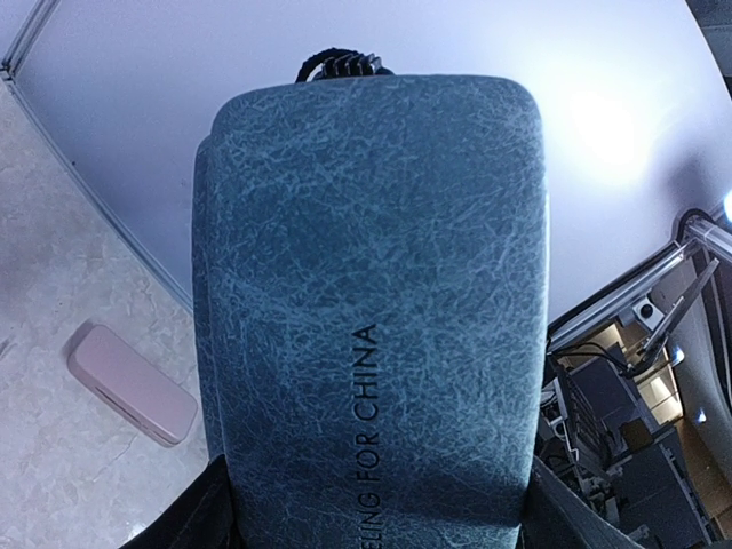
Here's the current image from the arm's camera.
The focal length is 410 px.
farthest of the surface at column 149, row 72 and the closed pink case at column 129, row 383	surface at column 149, row 72
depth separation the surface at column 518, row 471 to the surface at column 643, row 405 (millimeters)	3351
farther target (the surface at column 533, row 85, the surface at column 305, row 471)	surface at column 533, row 85
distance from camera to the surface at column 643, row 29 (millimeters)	417
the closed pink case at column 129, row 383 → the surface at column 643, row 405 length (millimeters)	4560
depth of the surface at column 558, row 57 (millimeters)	460
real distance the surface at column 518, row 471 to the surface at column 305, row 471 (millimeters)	38
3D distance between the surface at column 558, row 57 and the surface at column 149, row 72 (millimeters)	600
